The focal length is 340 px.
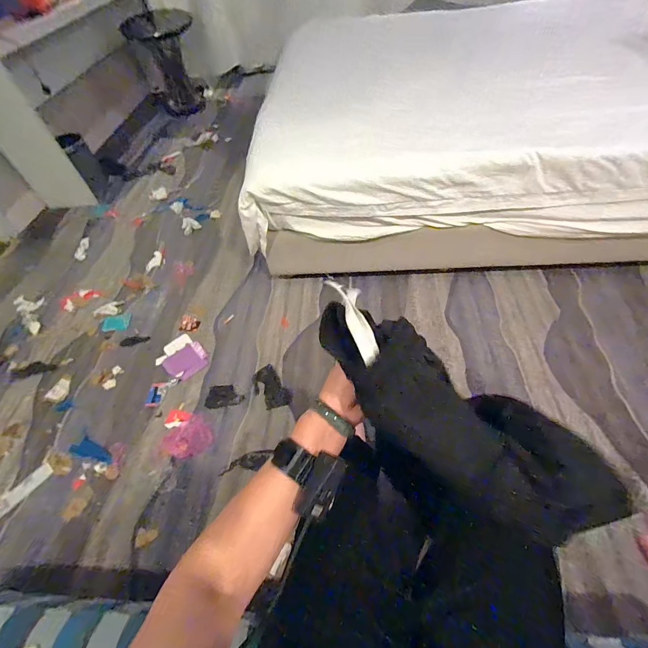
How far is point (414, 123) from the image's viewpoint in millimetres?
1164

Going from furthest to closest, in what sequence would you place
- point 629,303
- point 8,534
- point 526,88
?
point 629,303 > point 526,88 > point 8,534

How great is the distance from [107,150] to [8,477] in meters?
1.94

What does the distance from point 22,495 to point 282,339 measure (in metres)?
0.89

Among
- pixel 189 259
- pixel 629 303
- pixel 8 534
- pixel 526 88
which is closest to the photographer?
pixel 8 534

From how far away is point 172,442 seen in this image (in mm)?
1074

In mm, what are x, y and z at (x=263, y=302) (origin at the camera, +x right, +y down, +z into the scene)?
(-247, -88, 1390)

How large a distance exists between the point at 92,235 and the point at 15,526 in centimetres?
129.0

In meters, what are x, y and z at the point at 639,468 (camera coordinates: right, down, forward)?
(0.876, 0.401, 0.933)

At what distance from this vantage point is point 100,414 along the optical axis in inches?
45.40

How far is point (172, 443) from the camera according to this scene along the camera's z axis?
3.516 ft

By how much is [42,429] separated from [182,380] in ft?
1.49

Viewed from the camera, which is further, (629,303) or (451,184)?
(629,303)

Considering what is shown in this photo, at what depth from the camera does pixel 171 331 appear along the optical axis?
53.29 inches

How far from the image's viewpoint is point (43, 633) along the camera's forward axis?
516mm

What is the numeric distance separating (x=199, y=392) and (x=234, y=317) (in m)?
0.33

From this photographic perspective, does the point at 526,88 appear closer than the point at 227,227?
Yes

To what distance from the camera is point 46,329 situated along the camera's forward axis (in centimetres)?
139.2

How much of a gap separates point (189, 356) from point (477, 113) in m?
1.32

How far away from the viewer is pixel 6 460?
111.7 cm

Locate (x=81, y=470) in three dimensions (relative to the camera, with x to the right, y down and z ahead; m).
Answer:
(-0.734, 0.442, 1.034)

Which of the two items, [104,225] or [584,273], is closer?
[584,273]

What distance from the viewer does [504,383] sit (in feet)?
3.64
